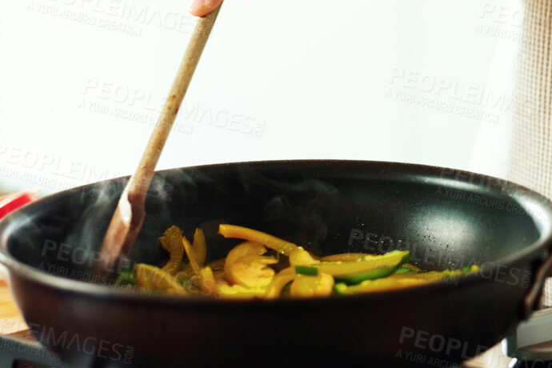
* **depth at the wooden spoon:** 112.6cm
